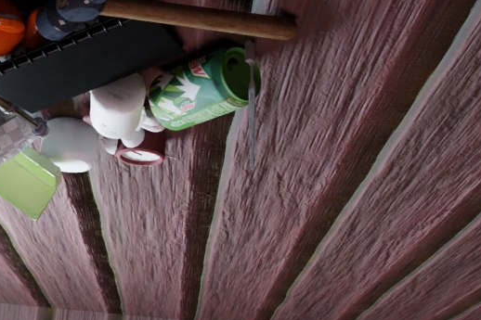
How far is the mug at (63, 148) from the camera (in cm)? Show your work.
Edges: (34, 145), (99, 145)
Actual size across the line of sight ~ 10.8 cm
Size in pixels = 99 - 34 = 65 px
Focal length ~ 850 px
Depth = focal length * actual size / size in pixels = 850 * 10.8 / 65 = 141.2 cm
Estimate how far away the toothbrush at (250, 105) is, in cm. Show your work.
Edges: (250, 40), (252, 169)
Actual size across the line of sight ~ 16.0 cm
Size in pixels = sqrt((252 - 250)**2 + (169 - 40)**2) = 129 px
Depth = focal length * actual size / size in pixels = 850 * 16.0 / 129 = 105.4 cm
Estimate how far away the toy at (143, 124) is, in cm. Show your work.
Edges: (83, 118), (164, 128)
Actual size across the line of sight ~ 12.8 cm
Size in pixels = sqrt((164 - 83)**2 + (128 - 118)**2) = 82 px
Depth = focal length * actual size / size in pixels = 850 * 12.8 / 82 = 132.7 cm
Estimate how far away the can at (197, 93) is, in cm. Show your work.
Edges: (148, 108), (249, 72)
Actual size across the line of sight ~ 14.5 cm
Size in pixels = sqrt((249 - 148)**2 + (108 - 72)**2) = 107 px
Depth = focal length * actual size / size in pixels = 850 * 14.5 / 107 = 115.2 cm
